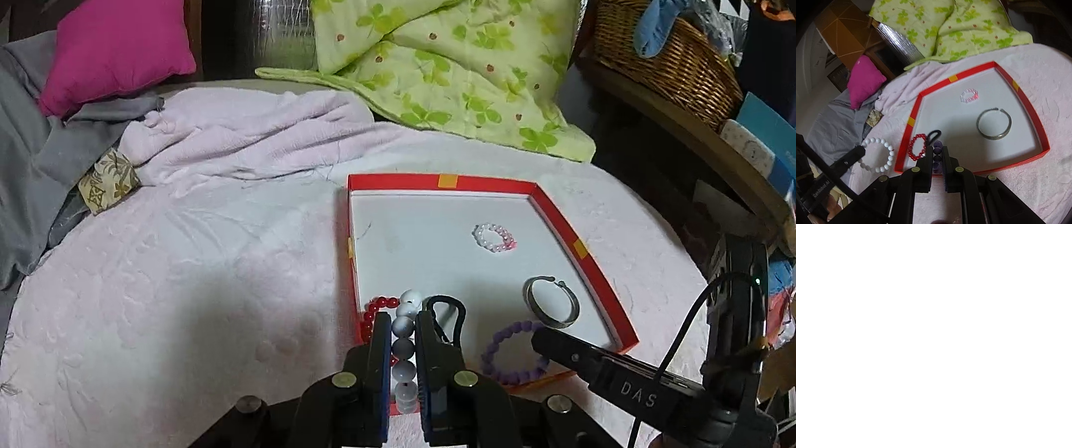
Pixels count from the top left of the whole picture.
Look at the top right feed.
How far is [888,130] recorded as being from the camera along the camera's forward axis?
390 millimetres

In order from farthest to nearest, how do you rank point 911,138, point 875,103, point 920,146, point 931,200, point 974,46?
point 875,103
point 974,46
point 911,138
point 920,146
point 931,200

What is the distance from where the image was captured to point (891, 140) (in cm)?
32.7

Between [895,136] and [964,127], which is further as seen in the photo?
[895,136]

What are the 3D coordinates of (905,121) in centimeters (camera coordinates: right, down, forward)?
(-10.2, -0.1, 34.8)

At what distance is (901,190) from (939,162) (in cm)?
6.8

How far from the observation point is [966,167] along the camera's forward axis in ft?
0.48

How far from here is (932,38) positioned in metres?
0.55

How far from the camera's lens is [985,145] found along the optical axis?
0.15 metres

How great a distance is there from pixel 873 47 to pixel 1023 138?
1073 millimetres

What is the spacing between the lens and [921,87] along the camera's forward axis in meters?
0.45

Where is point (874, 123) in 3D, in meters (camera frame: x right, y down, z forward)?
(-0.374, 0.013, 0.564)

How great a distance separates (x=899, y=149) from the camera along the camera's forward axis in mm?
222

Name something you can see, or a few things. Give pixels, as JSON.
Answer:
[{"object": "red bead bracelet", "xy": [916, 146]}, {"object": "black band", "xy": [934, 134]}, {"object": "silver bangle", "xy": [994, 124]}, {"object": "purple bead bracelet", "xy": [938, 151]}, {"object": "white bead bracelet", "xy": [882, 155]}, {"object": "small pink bead ring", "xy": [969, 95]}]

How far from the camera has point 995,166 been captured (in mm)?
123

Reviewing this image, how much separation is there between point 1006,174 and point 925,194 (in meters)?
0.14

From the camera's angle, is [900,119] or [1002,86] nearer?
[1002,86]

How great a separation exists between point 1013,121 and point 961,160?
0.357 ft
